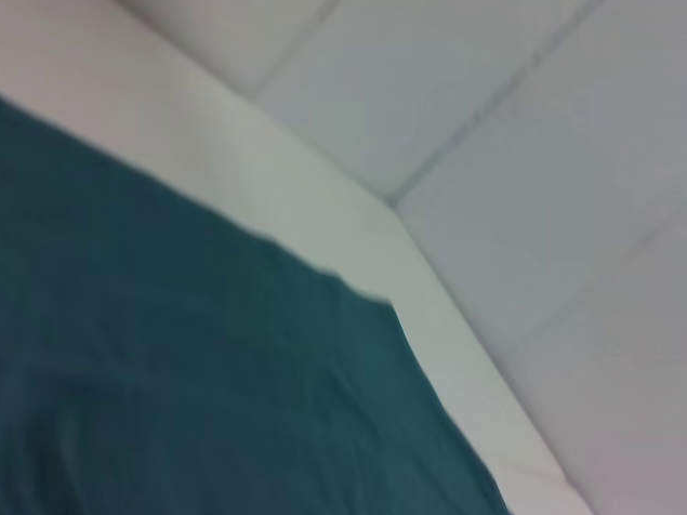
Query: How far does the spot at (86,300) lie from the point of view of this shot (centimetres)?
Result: I'd estimate 38.0 centimetres.
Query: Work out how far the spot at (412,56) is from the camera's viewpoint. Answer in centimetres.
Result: It's 106.4 centimetres away.
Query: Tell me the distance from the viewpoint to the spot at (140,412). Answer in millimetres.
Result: I'd estimate 350 millimetres.
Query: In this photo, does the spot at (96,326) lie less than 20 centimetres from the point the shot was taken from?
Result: no
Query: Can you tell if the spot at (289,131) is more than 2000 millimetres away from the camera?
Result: no
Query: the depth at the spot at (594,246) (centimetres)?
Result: Approximately 100.8 centimetres.
